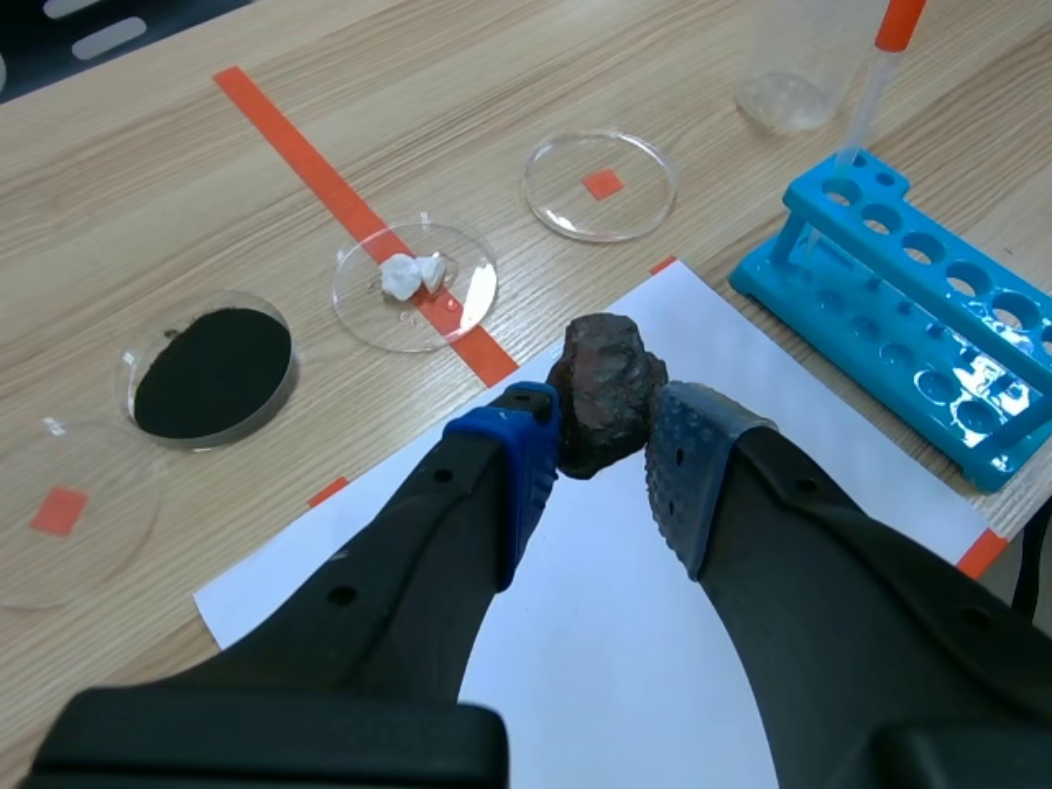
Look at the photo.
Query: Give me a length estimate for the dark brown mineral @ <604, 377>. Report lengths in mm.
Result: 31
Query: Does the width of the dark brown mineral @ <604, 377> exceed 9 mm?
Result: yes
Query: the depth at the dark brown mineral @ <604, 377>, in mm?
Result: 133
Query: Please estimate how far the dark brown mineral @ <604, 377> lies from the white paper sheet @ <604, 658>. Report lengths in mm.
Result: 172
